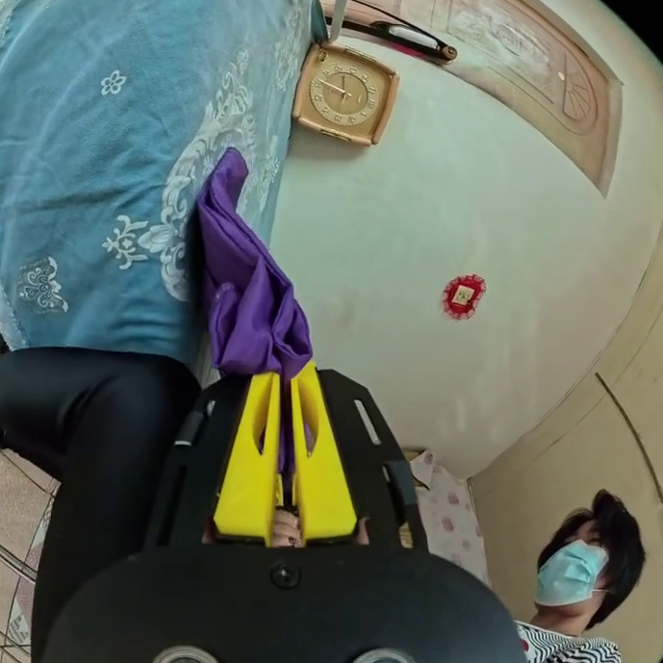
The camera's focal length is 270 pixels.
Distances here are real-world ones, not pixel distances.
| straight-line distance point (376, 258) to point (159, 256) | 120.1 cm |
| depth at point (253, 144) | 49.4 cm |
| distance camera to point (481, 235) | 127.8 cm |
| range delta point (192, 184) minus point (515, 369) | -157.7 cm |
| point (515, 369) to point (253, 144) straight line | 216.1 cm |
